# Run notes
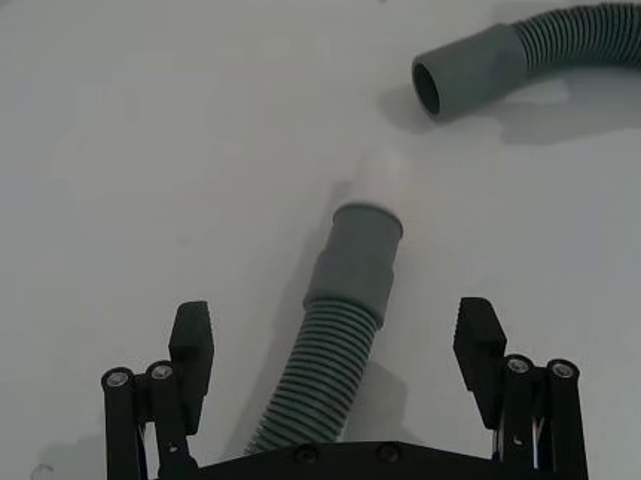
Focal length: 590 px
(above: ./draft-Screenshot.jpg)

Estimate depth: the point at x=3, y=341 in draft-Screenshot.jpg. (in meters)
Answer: 0.181
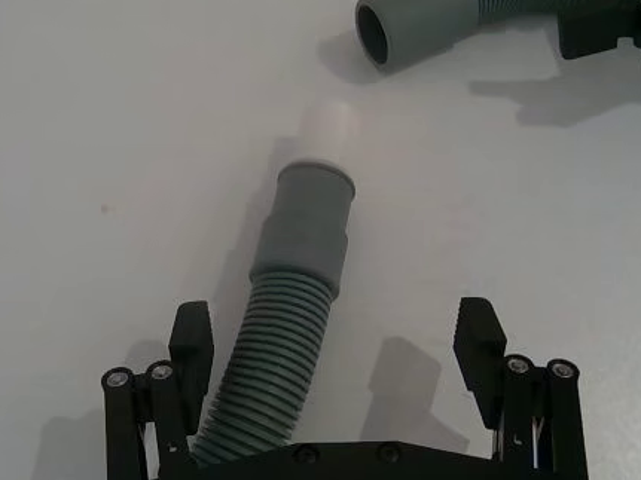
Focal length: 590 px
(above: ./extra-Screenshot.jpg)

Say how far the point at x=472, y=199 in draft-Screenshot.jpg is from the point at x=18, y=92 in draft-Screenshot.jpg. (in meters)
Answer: 0.190
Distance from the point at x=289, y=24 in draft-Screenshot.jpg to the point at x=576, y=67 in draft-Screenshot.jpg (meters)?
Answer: 0.130
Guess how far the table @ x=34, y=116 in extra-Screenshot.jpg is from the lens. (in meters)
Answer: 0.172
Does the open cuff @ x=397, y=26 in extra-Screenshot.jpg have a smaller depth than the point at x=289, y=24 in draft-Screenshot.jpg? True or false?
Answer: True
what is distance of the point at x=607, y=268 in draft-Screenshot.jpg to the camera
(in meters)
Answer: 0.208
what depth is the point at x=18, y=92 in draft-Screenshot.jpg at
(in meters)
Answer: 0.242
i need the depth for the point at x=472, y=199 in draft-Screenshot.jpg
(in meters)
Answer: 0.222
